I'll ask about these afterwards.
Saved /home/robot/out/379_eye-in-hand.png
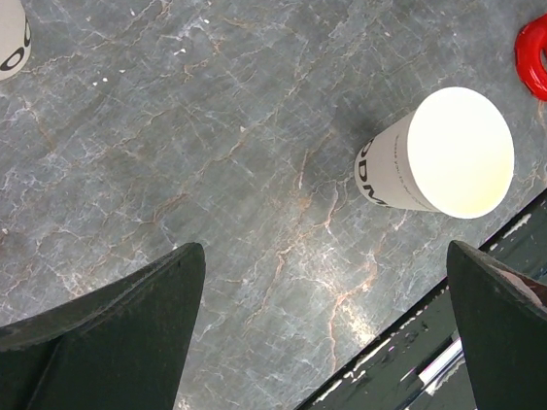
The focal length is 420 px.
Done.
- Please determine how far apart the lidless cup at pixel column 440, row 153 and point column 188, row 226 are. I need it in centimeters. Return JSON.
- {"estimate_cm": 19.1}
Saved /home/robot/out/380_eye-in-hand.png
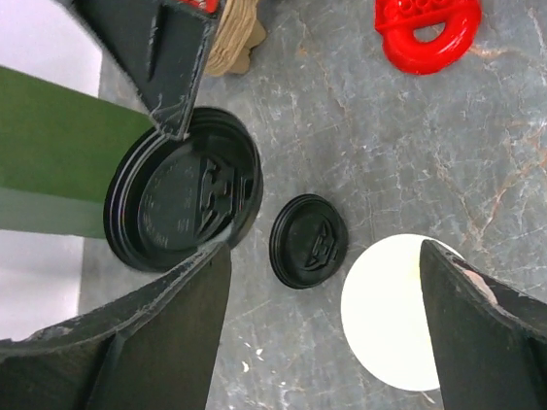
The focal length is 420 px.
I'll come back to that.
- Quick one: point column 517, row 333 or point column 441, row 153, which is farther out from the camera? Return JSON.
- {"estimate": "point column 441, row 153"}
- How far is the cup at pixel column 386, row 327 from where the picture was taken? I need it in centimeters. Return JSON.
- {"estimate_cm": 24.6}
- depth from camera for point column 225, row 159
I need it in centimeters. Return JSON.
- {"estimate_cm": 23.2}
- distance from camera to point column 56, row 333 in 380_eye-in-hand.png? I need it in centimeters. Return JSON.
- {"estimate_cm": 8.0}
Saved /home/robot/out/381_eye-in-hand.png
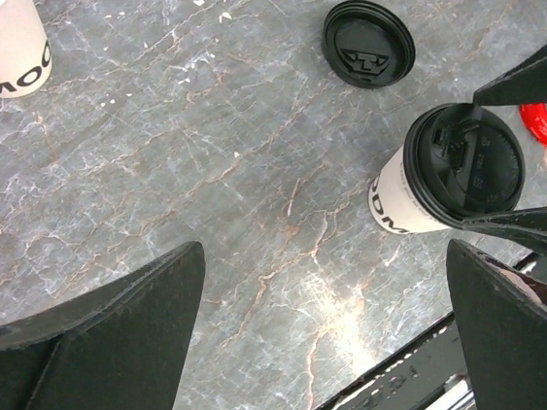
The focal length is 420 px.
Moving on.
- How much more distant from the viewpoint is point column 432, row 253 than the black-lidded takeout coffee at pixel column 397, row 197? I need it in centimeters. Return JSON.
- {"estimate_cm": 7.8}
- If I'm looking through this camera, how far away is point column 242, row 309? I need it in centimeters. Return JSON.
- {"estimate_cm": 33.8}
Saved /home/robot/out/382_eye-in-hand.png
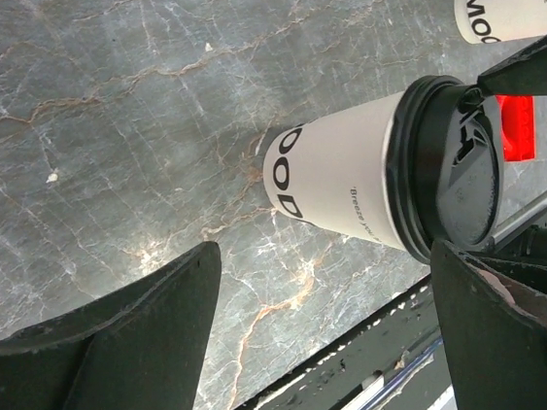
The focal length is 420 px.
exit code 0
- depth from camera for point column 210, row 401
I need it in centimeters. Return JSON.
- {"estimate_cm": 25.4}
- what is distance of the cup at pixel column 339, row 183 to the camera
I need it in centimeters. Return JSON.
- {"estimate_cm": 19.9}
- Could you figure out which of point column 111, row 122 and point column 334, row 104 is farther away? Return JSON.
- {"estimate": "point column 334, row 104"}
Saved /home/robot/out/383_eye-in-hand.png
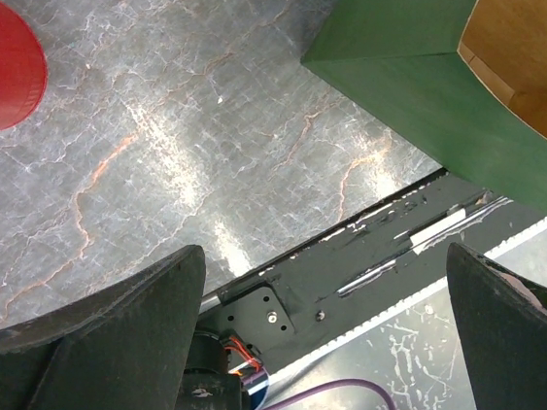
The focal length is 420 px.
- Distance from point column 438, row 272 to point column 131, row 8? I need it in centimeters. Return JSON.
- {"estimate_cm": 39.8}
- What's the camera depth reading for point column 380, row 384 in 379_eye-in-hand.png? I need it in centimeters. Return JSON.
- {"estimate_cm": 36.0}
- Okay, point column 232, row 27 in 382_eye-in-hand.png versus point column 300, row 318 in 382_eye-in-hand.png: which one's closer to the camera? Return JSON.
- {"estimate": "point column 232, row 27 in 382_eye-in-hand.png"}
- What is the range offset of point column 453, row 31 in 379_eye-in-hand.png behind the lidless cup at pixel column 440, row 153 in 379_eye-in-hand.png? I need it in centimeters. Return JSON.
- {"estimate_cm": 13.8}
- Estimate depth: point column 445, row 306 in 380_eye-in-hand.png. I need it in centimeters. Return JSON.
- {"estimate_cm": 11.0}
